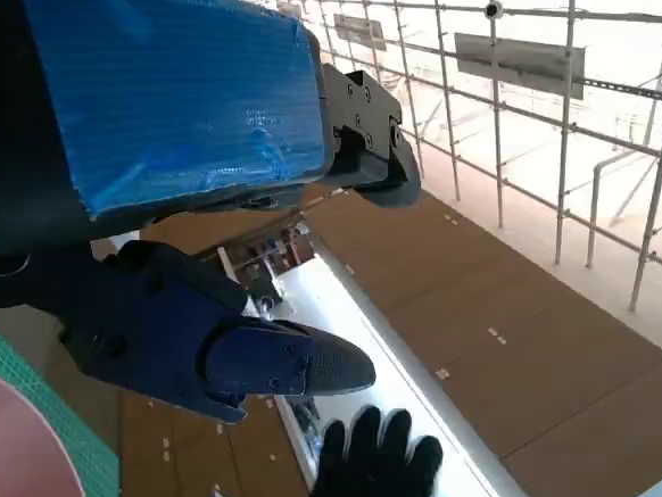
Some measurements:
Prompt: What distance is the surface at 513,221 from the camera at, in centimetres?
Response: 338.7 centimetres

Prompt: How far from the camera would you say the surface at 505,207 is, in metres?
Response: 3.437 metres

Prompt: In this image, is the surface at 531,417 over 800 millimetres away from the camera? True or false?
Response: true

